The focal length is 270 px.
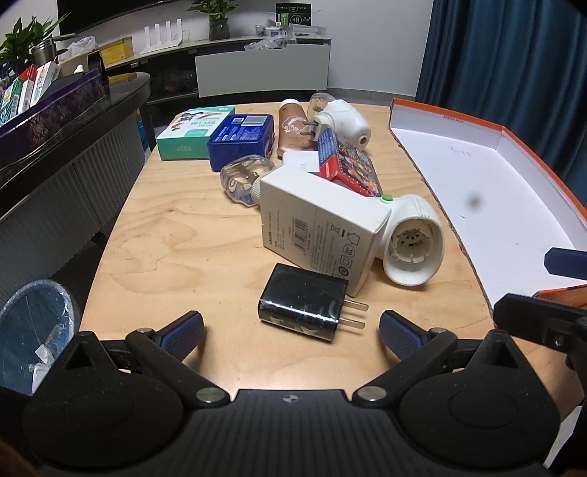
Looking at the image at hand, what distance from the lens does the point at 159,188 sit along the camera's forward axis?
24.7cm

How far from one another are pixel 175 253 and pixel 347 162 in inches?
5.93

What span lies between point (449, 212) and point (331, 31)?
165.4cm

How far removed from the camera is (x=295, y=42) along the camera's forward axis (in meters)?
0.98

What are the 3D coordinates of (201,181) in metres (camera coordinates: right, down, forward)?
(-0.094, -0.071, 0.255)

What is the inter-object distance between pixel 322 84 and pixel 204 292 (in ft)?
4.15

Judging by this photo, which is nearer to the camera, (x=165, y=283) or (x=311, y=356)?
(x=311, y=356)

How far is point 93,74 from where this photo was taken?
0.30 meters

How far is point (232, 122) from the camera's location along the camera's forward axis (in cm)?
27.7

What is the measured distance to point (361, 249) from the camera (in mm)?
140

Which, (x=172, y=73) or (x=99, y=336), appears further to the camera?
(x=172, y=73)

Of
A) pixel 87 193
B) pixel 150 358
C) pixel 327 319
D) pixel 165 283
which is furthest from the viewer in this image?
pixel 87 193

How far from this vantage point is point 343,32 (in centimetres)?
125.2

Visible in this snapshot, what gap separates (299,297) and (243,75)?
1.22m

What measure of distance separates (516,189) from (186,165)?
1.387ft

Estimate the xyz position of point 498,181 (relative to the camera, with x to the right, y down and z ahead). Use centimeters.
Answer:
(27.1, -9.6, 28.3)

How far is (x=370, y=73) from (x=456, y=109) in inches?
24.94

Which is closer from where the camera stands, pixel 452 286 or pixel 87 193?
pixel 452 286

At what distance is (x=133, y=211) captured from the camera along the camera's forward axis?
0.735 feet

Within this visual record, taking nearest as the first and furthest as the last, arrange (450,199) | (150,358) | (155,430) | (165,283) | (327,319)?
1. (155,430)
2. (150,358)
3. (327,319)
4. (165,283)
5. (450,199)

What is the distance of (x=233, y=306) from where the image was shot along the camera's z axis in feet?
0.54

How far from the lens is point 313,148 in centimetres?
28.2

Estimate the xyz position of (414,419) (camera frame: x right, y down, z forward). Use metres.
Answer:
(0.026, 0.036, 0.048)
